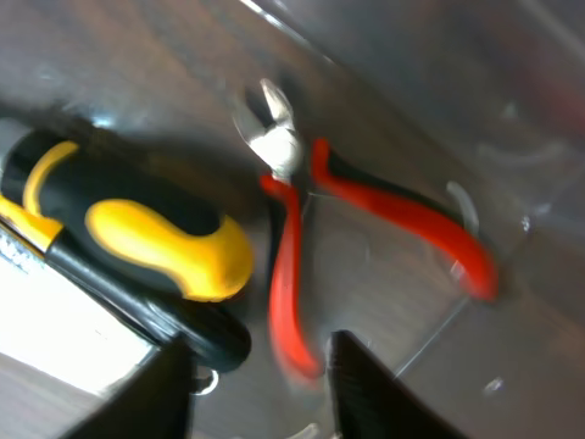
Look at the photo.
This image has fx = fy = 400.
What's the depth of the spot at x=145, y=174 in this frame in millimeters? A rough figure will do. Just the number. 125
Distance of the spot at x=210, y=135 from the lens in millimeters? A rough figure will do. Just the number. 133
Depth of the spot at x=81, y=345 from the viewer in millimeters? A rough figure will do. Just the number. 154
